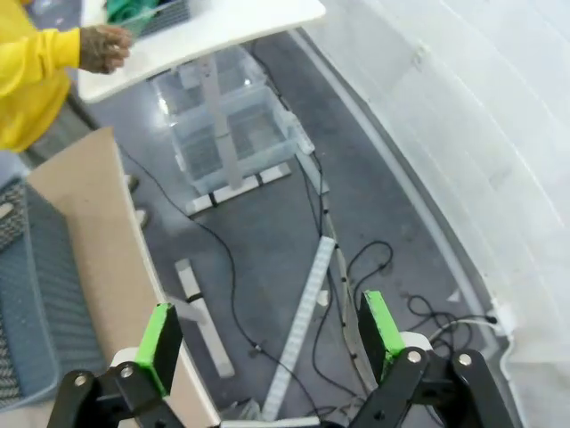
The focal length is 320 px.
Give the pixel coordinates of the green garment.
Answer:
[133, 10]

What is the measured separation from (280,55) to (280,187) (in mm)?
903

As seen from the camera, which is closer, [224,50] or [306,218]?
[306,218]

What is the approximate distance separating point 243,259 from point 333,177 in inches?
21.41

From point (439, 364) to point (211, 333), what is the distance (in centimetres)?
121.6

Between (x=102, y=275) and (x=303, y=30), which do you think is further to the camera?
(x=303, y=30)

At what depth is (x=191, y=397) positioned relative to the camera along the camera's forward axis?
365mm

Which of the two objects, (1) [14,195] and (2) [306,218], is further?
(2) [306,218]

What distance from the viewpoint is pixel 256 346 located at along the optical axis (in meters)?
1.208

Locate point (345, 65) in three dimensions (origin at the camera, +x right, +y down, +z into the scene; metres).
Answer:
(0.324, -0.828, 1.566)

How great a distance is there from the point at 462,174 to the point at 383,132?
20.32 inches

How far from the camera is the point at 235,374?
116.6 centimetres

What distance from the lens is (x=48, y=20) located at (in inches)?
86.48

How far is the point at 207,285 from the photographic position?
1.299 metres

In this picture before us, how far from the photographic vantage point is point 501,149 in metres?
0.847

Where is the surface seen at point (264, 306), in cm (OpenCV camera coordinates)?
(-7.6, 33.6, 126.5)

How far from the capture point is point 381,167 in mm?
1477

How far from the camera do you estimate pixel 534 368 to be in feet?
2.749
